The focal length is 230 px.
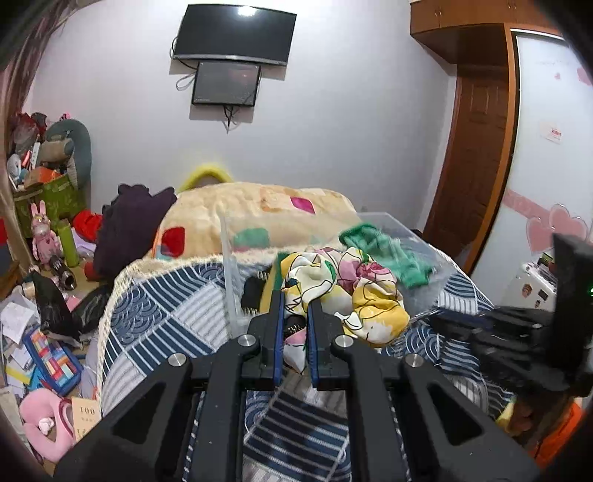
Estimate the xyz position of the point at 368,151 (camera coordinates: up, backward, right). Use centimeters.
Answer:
(71.9, -170.2, 58.7)

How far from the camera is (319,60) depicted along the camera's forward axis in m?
1.233

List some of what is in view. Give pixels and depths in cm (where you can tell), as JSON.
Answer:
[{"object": "floral scrunchie", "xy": [344, 289], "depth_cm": 13.0}, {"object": "wooden door", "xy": [478, 156], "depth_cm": 149.3}, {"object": "beige quilt", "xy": [259, 211]}, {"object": "clear plastic bin", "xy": [229, 281]}]

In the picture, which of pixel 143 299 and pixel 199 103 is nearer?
pixel 143 299

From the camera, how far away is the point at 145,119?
107.0 cm

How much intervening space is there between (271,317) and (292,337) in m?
0.015

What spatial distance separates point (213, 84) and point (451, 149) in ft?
7.200

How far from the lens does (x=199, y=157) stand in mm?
1331

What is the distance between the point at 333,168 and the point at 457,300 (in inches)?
60.78

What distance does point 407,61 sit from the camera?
1.370 m

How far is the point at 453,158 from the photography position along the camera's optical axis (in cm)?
178.6

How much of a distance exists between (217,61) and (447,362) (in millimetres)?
1602

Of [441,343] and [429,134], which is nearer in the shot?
[441,343]

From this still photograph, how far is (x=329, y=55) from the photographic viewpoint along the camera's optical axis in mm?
1227

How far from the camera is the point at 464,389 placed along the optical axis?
0.502 feet

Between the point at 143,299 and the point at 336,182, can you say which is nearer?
the point at 143,299

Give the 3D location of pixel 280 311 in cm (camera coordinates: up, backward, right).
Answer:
(-3.3, -10.0, -0.8)

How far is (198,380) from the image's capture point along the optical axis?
0.063 metres
